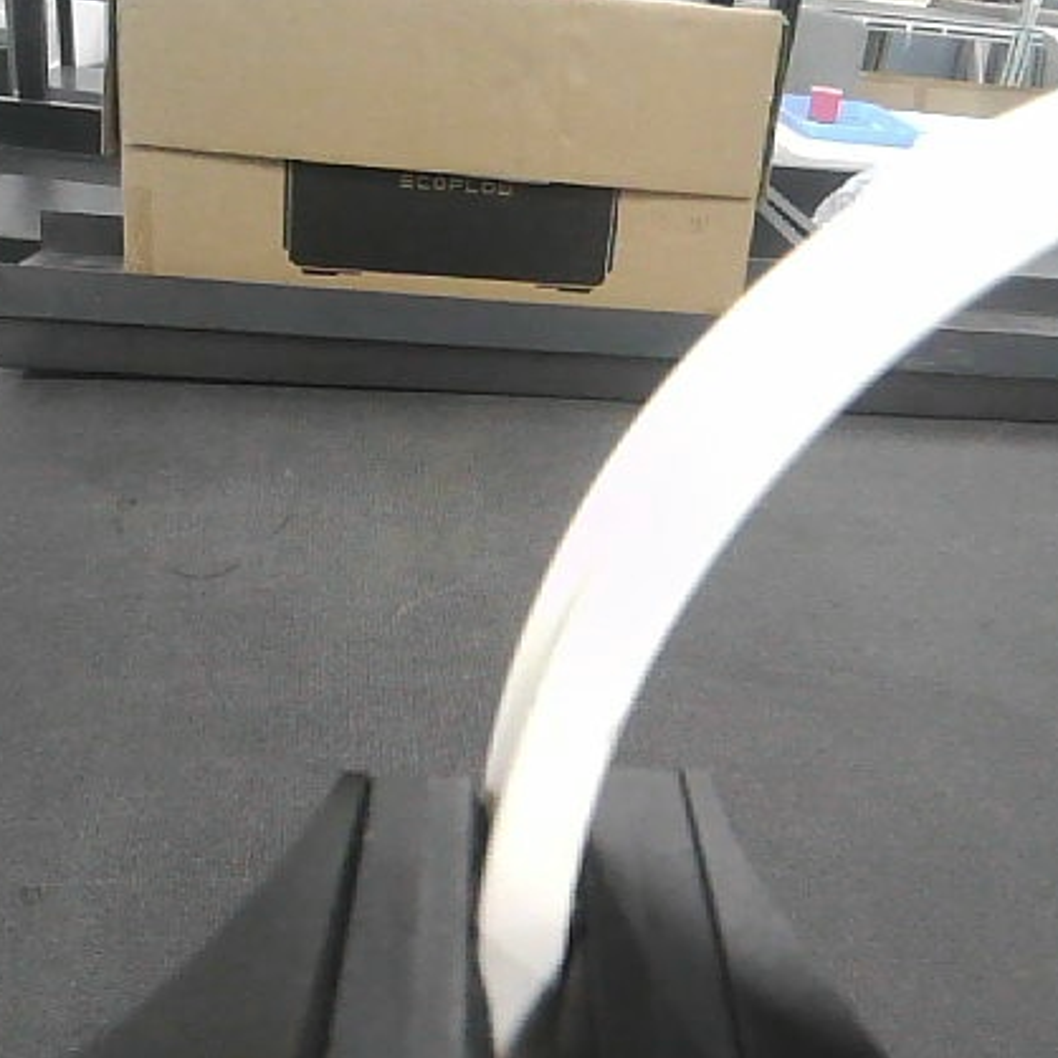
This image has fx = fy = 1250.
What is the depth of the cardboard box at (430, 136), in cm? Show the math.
Real span ≈ 45.0 cm
Edge pixels: (122, 106), (762, 170)
Span in the image = √((762 - 122)² + (170 - 106)²) = 643 px
Distance from the camera = focal length × real span / span in the image = 1250 × 45.0 / 643 = 87.5 cm
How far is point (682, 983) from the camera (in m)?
0.080
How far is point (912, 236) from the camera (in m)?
0.087
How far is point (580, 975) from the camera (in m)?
0.082
